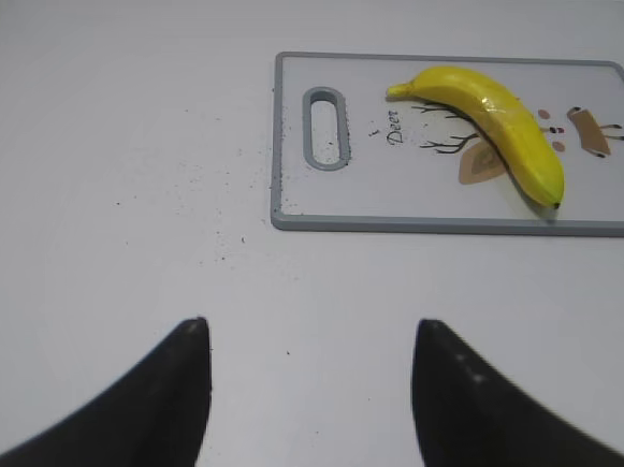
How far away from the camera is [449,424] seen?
0.097 m

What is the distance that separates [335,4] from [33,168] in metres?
0.384

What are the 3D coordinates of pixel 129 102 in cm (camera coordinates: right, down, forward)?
(-17.7, -12.7, 50.8)

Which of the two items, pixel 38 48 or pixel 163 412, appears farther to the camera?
pixel 38 48

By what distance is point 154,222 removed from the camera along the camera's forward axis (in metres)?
0.421

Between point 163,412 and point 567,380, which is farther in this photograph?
point 567,380

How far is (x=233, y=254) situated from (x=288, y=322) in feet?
0.235

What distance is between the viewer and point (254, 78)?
1.758ft

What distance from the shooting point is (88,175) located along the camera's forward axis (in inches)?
17.70

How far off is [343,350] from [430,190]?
0.163 metres

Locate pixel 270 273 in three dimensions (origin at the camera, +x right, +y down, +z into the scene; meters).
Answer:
(-0.031, 0.030, 0.396)

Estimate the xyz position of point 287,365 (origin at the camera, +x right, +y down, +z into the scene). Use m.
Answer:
(-0.016, 0.088, 0.352)

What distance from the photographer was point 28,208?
426 mm

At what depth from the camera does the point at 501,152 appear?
0.461 meters

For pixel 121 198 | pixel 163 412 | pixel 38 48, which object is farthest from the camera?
pixel 38 48

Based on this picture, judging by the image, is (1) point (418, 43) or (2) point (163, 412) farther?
(1) point (418, 43)

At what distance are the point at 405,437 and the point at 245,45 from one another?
42.9 cm

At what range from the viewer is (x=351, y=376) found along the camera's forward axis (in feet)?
1.145

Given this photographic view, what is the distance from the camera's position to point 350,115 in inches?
19.68

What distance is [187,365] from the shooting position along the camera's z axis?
9.8cm

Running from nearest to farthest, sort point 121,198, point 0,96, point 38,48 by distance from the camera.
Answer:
point 121,198, point 0,96, point 38,48

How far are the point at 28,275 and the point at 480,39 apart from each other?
0.506 meters

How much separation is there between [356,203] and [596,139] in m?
0.238
